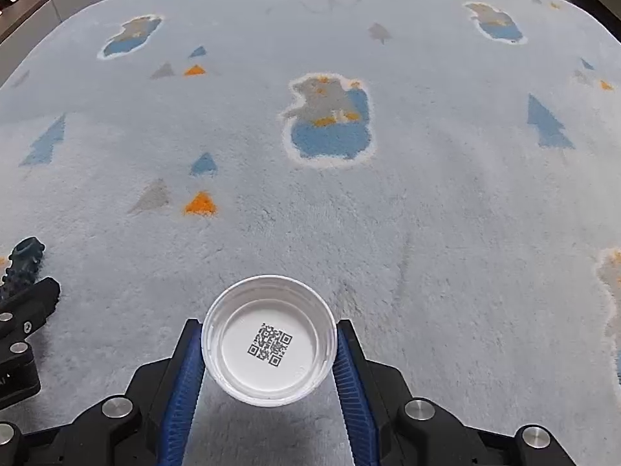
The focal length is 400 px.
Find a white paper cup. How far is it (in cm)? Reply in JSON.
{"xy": [270, 333], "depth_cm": 12.5}
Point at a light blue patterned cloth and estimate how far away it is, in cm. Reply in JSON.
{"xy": [453, 155], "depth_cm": 20.3}
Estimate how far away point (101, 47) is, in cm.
33.6
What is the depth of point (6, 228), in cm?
21.6
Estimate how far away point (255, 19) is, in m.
0.320
